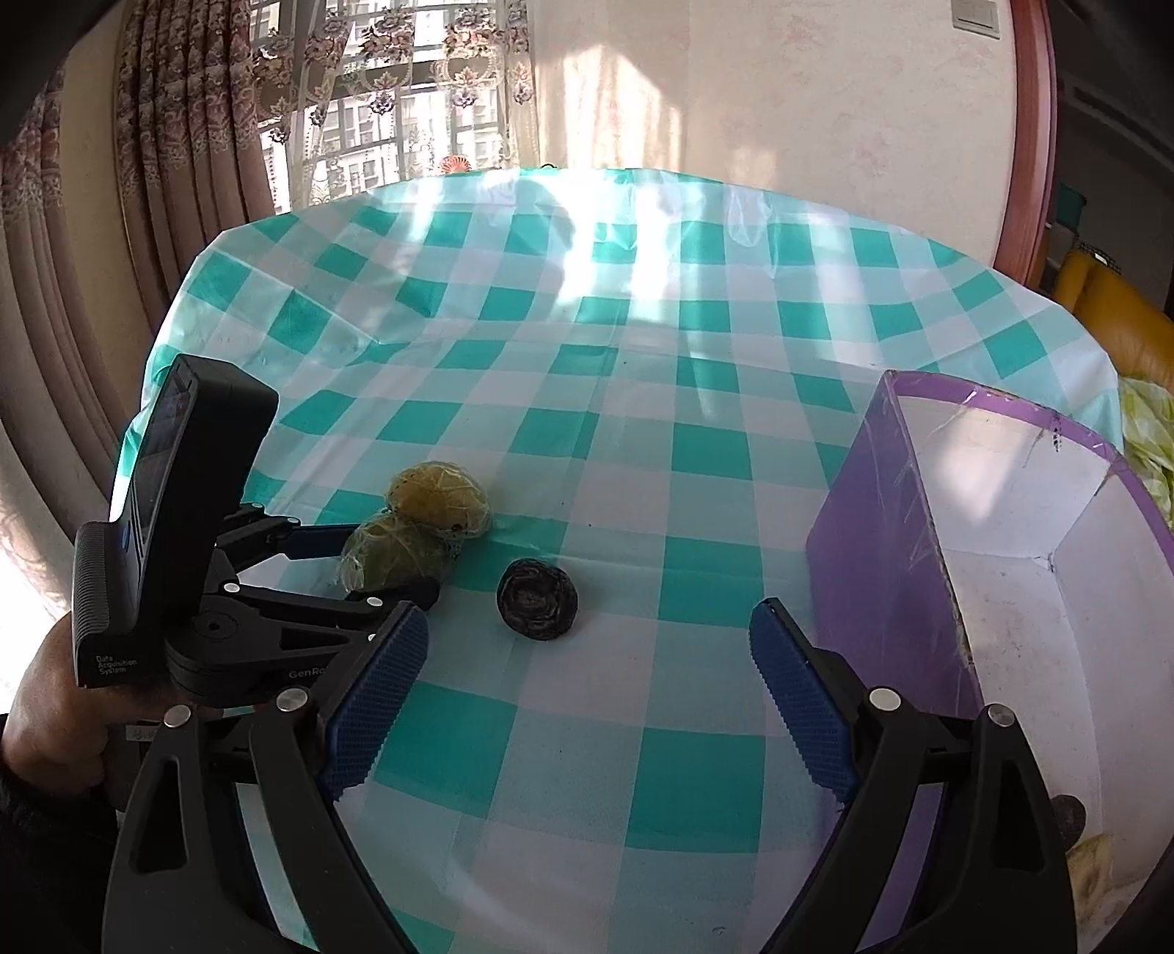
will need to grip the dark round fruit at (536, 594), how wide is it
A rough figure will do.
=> Around 4 cm.
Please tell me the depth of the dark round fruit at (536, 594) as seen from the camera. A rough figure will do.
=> Around 20 cm.
